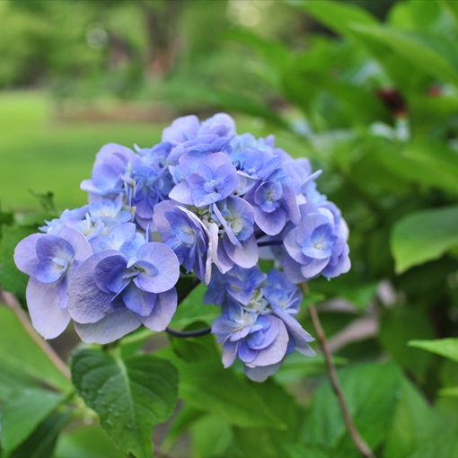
Q1. Tell me the distance from the viewpoint to the flower stem at (34, 335). [inches]
A1. approx. 17.7 inches

Q2. What's the camera depth reading for the blue petal at (46, 309)? [inches]
A2. approx. 11.8 inches

Q3. Depth comparison between point (356, 200) and point (189, 242): which is farther?
A3. point (356, 200)

Q4. I'd like the distance from the camera to the pale purple petal at (108, 327). [inches]
A4. approx. 11.6 inches

Q5. Distance of point (127, 242) from the lens? [inches]
A5. approx. 11.4 inches

Q6. If I drew a straight line from the pale purple petal at (108, 327) to the blue petal at (46, 309), how long would it be? [inches]
A6. approx. 0.9 inches

Q7. Point (270, 191) is how far from the camera? [inches]
A7. approx. 11.9 inches

